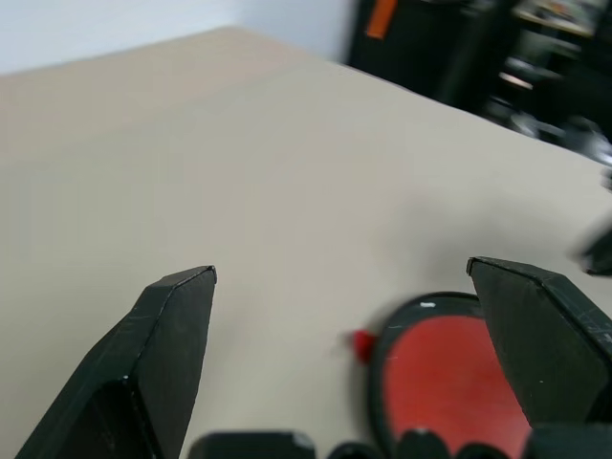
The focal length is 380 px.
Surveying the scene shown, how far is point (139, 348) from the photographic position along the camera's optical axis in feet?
0.204

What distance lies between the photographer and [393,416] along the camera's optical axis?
212mm

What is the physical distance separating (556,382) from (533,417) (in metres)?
0.012

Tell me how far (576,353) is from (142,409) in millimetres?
73

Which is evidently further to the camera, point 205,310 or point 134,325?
point 205,310

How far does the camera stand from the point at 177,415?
0.072 m

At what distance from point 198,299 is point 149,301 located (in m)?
0.018

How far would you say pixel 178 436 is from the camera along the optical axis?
0.236ft

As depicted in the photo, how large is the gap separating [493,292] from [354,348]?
17.8cm

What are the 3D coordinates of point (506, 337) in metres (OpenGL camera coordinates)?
(0.046, -0.024, -0.086)

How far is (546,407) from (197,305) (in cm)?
7.5

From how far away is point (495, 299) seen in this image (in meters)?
0.091

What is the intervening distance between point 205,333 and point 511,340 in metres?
0.072

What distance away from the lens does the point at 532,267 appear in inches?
3.35

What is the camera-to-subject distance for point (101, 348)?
6.3cm

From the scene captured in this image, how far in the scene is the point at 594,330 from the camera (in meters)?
0.062

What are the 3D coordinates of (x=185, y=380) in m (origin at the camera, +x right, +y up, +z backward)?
(-0.025, -0.031, -0.077)

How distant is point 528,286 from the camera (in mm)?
78

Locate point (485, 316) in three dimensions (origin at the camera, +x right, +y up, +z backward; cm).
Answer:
(4.7, -2.2, -9.8)
